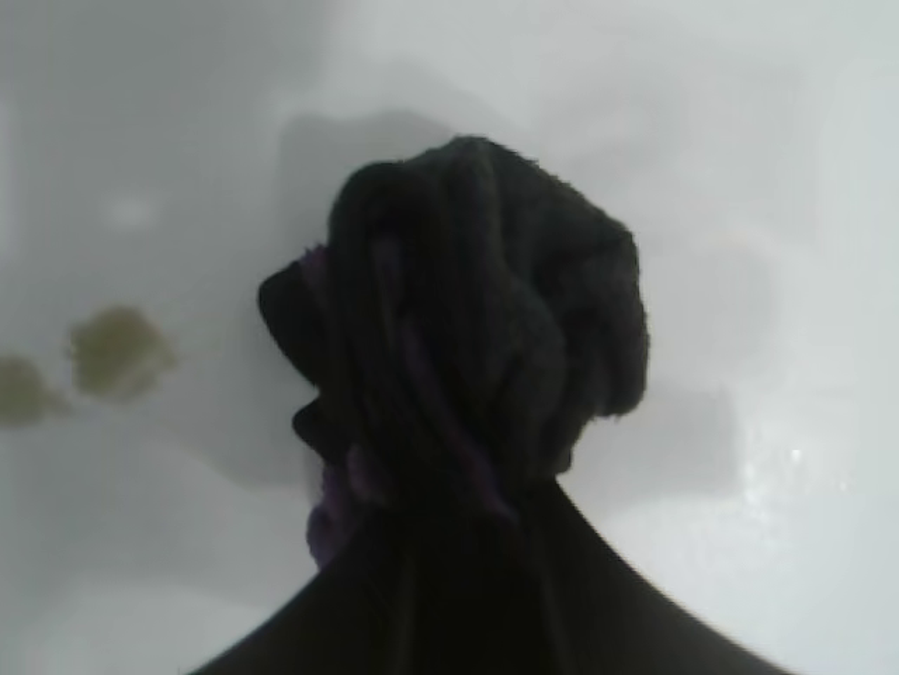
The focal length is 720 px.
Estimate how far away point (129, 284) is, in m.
0.142
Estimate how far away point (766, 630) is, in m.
0.151
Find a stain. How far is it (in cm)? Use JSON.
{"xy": [120, 355], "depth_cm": 14.3}
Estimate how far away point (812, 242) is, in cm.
14.7
